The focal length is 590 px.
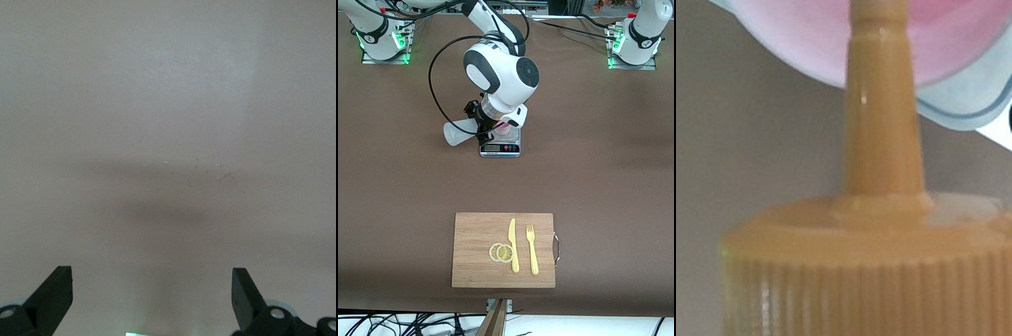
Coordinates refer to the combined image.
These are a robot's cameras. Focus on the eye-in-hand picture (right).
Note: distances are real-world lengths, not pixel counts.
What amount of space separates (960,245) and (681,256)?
33.9 centimetres

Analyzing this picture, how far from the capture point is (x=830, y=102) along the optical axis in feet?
0.966

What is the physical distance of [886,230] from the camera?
0.080 m

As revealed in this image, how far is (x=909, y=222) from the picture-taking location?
8.2 cm

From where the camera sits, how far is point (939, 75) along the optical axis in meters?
0.136

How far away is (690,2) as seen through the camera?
0.299m

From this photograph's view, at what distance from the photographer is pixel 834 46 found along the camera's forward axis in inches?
5.85

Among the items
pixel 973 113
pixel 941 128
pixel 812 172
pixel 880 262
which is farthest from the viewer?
pixel 812 172

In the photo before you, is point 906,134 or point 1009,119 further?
point 1009,119

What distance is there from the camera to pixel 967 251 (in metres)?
0.076

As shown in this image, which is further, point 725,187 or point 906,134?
point 725,187

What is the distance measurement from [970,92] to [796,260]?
0.540 ft

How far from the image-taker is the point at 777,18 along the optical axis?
0.475ft

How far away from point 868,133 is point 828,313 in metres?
0.030

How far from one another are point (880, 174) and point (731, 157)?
0.255 metres

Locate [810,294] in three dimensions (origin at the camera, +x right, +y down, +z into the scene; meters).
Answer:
(-0.004, 0.015, 0.073)

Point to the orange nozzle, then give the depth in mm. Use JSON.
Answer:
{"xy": [878, 96], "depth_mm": 91}

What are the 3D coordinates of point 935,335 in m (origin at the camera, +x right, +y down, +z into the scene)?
(0.011, 0.021, 0.072)
